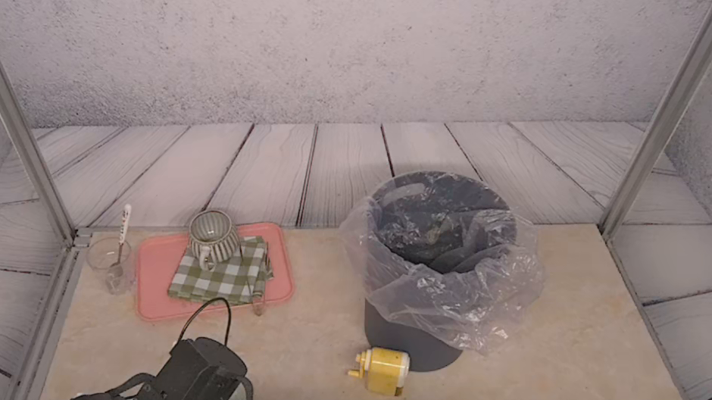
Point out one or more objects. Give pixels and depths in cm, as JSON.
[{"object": "dark grey trash bin", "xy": [438, 244], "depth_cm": 97.4}, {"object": "green checkered cloth", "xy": [245, 277], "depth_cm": 112.7}, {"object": "clear plastic bin liner", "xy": [442, 248], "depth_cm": 99.1}, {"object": "ribbed grey cup", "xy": [214, 242], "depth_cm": 111.2}, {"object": "clear glass with stick", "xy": [112, 254], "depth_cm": 112.6}, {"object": "pink plastic tray", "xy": [159, 255], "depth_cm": 118.8}]
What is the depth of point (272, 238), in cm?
122.2
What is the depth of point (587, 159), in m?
1.144
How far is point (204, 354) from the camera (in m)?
0.503
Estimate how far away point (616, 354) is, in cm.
103.6
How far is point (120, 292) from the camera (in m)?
1.131
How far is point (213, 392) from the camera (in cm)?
50.2
